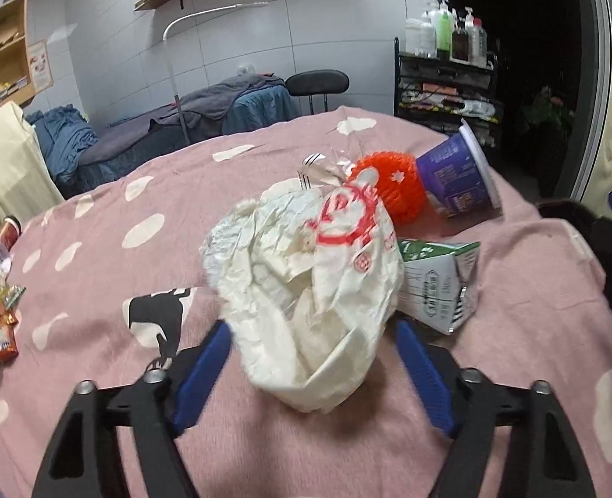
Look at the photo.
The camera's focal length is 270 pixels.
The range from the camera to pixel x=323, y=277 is eleven centimetres.
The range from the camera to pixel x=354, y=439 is ten centimetres.
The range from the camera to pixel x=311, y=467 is nine centimetres.
